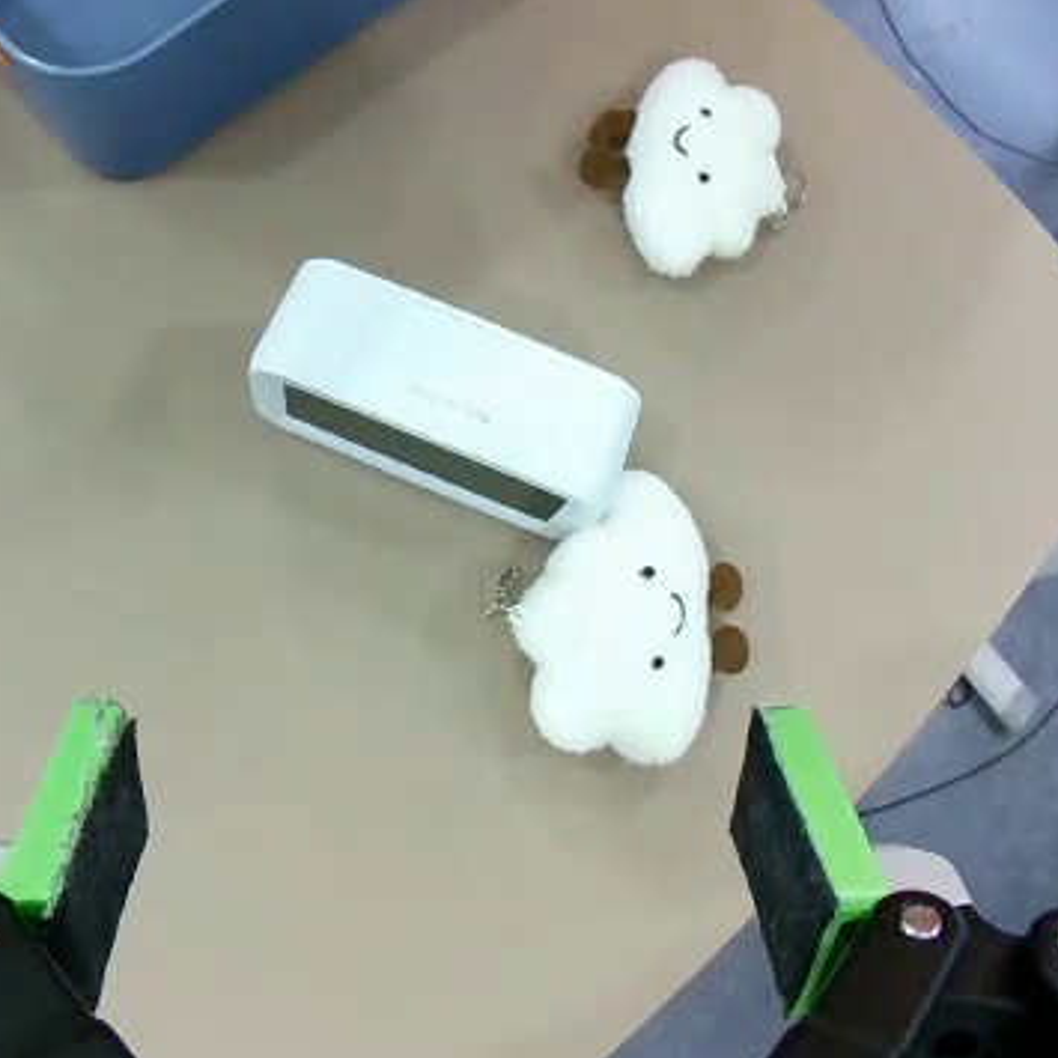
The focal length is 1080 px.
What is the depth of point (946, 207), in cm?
48.8
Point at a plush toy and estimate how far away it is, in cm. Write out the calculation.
Position in the image: (615, 618)
Edge pixels: (541, 732), (705, 559)
Size in the image = sqrt((705 - 541)**2 + (732 - 559)**2) = 238 px
Real size ~ 8.9 cm
Depth = focal length * real size / size in the image = 1080 * 8.9 / 238 = 40.4 cm
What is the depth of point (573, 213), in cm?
46.7
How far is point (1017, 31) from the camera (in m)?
1.597
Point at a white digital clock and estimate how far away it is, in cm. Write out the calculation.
Position in the image: (377, 371)
Edge pixels: (268, 328), (621, 471)
Size in the image = sqrt((621 - 268)**2 + (471 - 328)**2) = 381 px
Real size ~ 13.3 cm
Depth = focal length * real size / size in the image = 1080 * 13.3 / 381 = 37.7 cm
